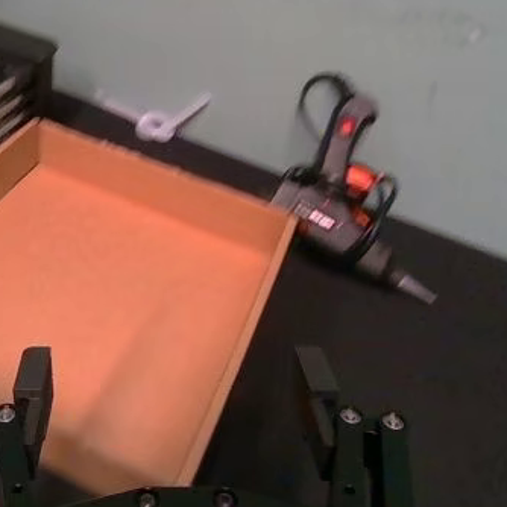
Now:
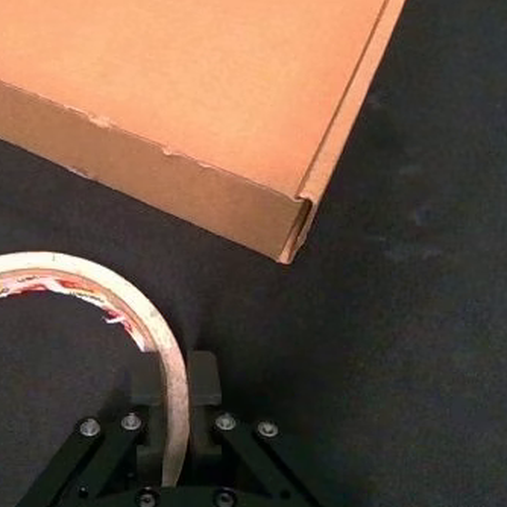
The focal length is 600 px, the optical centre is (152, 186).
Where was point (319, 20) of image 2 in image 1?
[204, 319]
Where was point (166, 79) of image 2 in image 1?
[87, 367]
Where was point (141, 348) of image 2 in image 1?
out of view
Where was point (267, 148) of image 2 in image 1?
[161, 429]
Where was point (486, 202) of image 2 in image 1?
[317, 478]
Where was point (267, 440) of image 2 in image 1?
out of view
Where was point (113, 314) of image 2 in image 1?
out of view
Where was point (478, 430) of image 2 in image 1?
out of view
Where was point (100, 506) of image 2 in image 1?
on the gripper
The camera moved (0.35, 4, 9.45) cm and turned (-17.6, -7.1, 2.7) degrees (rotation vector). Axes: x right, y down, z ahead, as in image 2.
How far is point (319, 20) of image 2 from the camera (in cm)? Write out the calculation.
In image 1: (204, 319)
Lens distortion: small
Without the rotation = (204, 319) rotated by (17.6, 7.1, -2.7) degrees = (281, 129)
Parallax in y = 129 - 20 = 109 px
Pixels from centre = 129 - 186 = -57 px
Depth = (focal length * move down - pixels from centre * move ahead) / parallax = (600 * 4 - (-57) * 9.45) / 109 = (2400 - (-538.65)) / 109 = 2938.65 / 109 = 27.0 cm
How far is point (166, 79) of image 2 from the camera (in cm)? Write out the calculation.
In image 1: (87, 367)
Lens distortion: small
Without the rotation = (87, 367) rotated by (17.6, 7.1, -2.7) degrees = (167, 178)
Parallax in y = 178 - 79 = 99 px
Pixels from centre = 178 - 186 = -8 px
Depth = (focal length * move down - pixels from centre * move ahead) / parallax = (600 * 4 - (-8) * 9.45) / 99 = (2400 - (-75.6)) / 99 = 2475.6 / 99 = 25.0 cm
